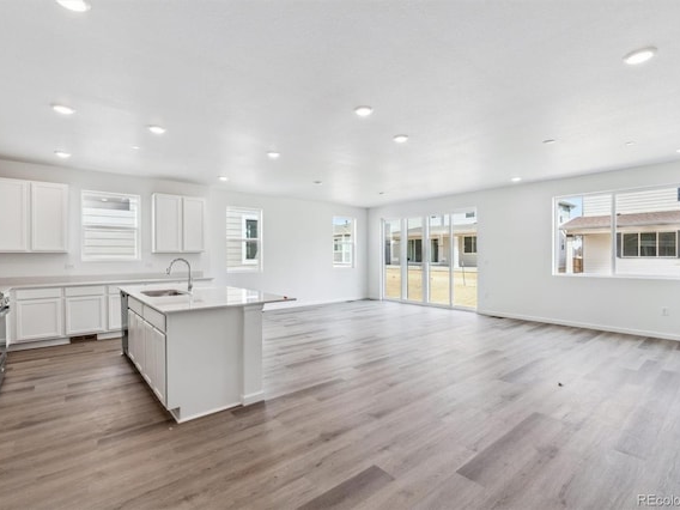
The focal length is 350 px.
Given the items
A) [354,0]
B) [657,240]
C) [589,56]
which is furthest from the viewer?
[657,240]

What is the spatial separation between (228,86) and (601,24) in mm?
2544

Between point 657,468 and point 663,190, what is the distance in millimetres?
4993

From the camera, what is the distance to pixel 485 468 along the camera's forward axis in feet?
7.18

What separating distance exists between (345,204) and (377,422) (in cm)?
706

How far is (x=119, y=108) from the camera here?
321 centimetres

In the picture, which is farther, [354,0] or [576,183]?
[576,183]

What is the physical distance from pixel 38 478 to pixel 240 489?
3.95 ft

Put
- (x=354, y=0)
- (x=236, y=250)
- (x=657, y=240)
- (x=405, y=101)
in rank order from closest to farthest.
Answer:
(x=354, y=0)
(x=405, y=101)
(x=657, y=240)
(x=236, y=250)

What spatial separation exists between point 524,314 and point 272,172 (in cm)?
544

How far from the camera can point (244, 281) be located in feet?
24.6

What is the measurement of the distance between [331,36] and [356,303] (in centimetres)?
740

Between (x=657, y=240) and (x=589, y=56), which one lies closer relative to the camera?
(x=589, y=56)

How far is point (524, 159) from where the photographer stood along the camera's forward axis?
512 centimetres

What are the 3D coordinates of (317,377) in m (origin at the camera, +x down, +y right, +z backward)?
(1.28, -0.23, -3.68)

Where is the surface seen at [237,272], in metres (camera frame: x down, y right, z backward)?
(0.37, -2.17, -7.42)

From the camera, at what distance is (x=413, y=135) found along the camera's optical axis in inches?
159

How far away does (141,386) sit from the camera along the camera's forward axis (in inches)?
134

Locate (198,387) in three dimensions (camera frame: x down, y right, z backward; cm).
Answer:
(107, -115, -282)

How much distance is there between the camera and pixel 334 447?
239 cm

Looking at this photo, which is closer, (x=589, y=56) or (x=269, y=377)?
(x=589, y=56)

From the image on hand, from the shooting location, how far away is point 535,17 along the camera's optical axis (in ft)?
6.64

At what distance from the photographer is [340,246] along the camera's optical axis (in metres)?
9.54
